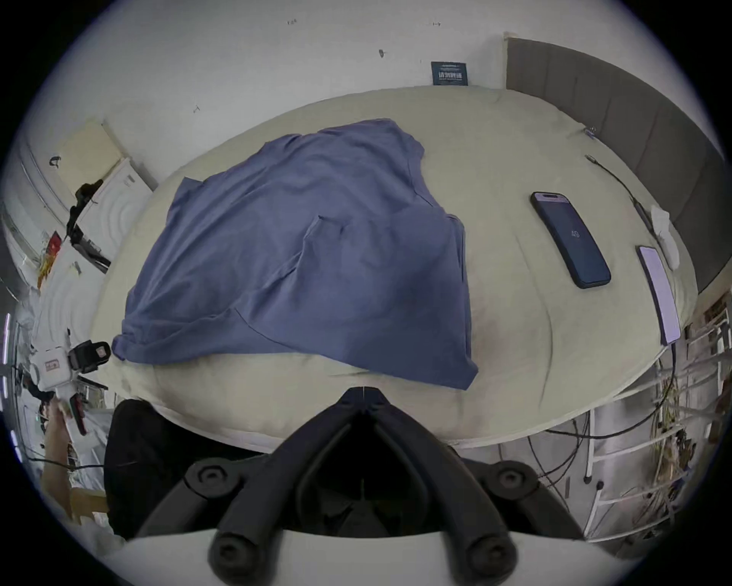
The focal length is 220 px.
Q1. Verify: pixel x=215, y=261 has smaller depth from the camera than pixel x=286, y=128. Answer in JSON.
A1. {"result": true}

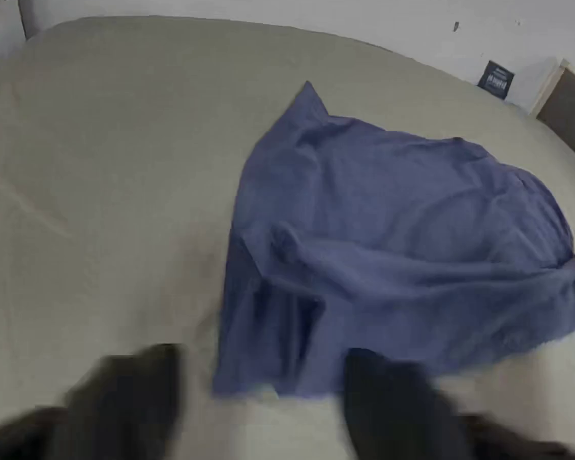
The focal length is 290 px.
Q2. Verify: pixel x=337, y=240 has smaller depth from the camera than pixel x=439, y=5. Answer in JSON.
A2. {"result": true}

